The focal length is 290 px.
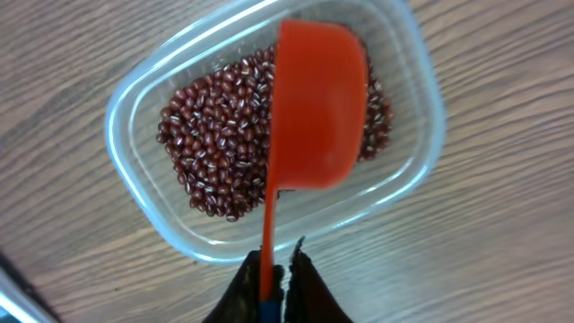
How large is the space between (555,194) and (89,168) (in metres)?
0.365

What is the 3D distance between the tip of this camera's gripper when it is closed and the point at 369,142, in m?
0.108

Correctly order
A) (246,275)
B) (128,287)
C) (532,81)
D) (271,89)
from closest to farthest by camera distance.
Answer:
1. (246,275)
2. (271,89)
3. (532,81)
4. (128,287)

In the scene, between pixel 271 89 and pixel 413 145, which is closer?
pixel 271 89

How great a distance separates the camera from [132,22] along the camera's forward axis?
19.3cm

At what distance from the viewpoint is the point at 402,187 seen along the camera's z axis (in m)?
0.225

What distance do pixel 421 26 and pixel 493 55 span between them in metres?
0.055

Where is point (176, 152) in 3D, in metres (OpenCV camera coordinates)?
(-0.065, -0.005, 0.175)

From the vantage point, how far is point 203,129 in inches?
6.96

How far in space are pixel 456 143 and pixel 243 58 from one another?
0.167 meters

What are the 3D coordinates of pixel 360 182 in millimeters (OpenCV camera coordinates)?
(59, 17, 226)

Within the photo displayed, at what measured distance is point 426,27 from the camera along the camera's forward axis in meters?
0.195

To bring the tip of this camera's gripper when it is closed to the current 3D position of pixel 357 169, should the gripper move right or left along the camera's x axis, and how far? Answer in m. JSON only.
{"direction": "right", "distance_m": 0.056}

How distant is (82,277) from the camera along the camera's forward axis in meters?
0.250

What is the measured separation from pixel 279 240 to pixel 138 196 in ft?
0.407

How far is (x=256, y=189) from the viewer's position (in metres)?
0.187

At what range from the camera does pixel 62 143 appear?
0.216 metres

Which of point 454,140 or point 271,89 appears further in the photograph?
point 454,140

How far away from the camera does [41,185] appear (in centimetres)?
22.6

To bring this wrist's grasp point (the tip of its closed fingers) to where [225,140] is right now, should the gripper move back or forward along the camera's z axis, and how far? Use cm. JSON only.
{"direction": "forward", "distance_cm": 8.4}

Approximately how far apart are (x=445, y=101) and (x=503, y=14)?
0.211 feet

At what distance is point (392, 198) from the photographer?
0.229 metres

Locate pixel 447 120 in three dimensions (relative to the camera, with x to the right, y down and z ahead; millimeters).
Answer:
(121, -29, 213)

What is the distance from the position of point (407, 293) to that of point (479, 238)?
0.252 ft

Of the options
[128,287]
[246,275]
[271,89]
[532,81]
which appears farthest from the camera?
[128,287]

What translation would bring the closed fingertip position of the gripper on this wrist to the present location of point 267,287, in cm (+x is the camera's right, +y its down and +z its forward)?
(-0.4, -0.4, -2.4)

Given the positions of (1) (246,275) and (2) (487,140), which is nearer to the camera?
(1) (246,275)
